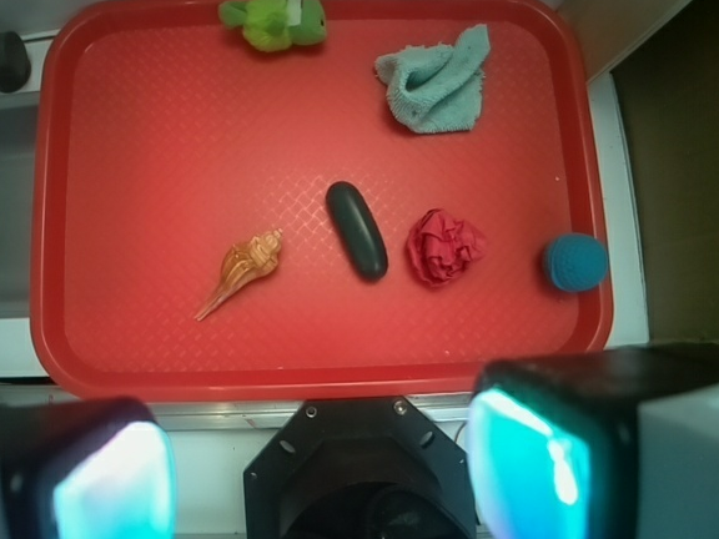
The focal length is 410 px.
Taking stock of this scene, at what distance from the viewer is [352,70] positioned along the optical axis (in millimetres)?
324

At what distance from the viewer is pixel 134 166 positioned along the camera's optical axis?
0.975ft

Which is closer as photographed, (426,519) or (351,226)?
(426,519)

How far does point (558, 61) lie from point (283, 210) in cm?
25.2

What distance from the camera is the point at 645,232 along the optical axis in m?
0.328

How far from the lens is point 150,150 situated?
30.0cm

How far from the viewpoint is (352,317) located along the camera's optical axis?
298 mm

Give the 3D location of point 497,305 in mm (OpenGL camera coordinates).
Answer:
(102, -26, -310)

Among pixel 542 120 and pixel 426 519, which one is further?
pixel 542 120

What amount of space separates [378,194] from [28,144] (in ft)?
0.923

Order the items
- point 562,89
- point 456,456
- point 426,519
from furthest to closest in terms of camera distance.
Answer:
point 562,89 > point 456,456 > point 426,519

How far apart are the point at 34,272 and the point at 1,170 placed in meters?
0.099

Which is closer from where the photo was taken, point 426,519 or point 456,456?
point 426,519

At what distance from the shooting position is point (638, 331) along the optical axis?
1.058 ft

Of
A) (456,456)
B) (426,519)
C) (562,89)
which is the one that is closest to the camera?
(426,519)

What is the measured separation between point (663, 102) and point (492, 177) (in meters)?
0.140

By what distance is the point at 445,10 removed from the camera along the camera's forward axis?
33.4cm

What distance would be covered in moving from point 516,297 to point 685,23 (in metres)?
0.231

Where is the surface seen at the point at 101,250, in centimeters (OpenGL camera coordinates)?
(-19.1, 1.5, -28.7)

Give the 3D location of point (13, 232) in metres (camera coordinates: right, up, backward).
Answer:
(-0.267, 0.029, -0.285)

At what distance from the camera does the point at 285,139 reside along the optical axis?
0.311 metres

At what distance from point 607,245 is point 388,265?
0.525 feet

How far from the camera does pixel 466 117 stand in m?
0.322
